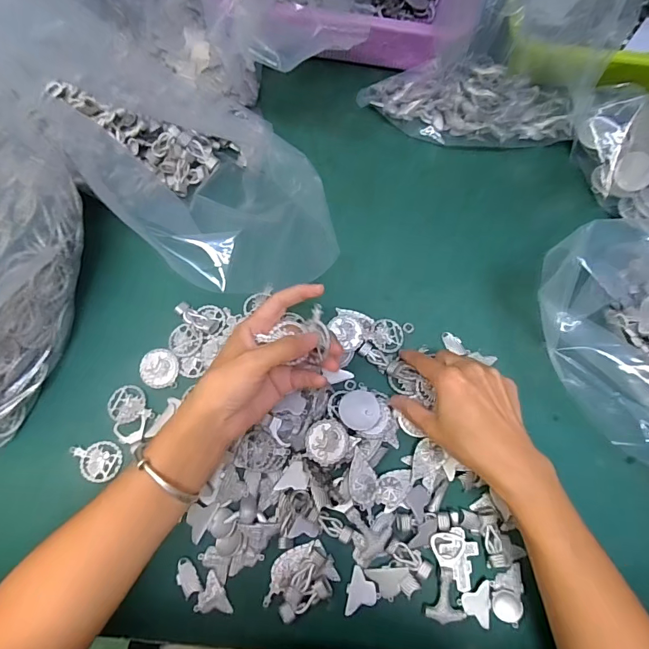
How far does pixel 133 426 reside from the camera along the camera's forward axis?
0.386m

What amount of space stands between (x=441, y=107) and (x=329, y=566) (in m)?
0.488

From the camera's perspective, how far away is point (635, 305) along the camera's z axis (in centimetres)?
41.7

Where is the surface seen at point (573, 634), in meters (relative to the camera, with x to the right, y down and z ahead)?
(0.171, 0.213, 0.288)

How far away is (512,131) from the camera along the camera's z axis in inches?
18.79

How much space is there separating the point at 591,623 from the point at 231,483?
0.921ft

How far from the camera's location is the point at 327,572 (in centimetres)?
35.4

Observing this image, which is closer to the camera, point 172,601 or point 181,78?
point 172,601

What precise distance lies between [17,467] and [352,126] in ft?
1.617

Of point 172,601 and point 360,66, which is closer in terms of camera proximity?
point 172,601

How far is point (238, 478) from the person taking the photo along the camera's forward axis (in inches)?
14.61

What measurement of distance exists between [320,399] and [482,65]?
42.5 centimetres

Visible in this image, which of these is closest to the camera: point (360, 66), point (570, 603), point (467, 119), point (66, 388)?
point (570, 603)

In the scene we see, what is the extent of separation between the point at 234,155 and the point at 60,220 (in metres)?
0.181

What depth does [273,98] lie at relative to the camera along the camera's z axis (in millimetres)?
493

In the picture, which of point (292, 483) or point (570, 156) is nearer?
point (292, 483)

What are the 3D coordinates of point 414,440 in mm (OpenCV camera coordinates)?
(84, 107, 389)

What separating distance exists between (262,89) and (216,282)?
1.021 feet

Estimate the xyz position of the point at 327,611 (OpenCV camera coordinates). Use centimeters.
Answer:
(0.3, 23.7, 34.6)

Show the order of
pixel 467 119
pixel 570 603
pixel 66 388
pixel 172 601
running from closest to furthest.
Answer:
pixel 570 603
pixel 172 601
pixel 66 388
pixel 467 119

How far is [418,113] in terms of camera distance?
0.482m

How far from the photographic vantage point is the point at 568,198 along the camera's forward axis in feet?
1.573

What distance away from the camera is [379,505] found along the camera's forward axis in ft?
1.210
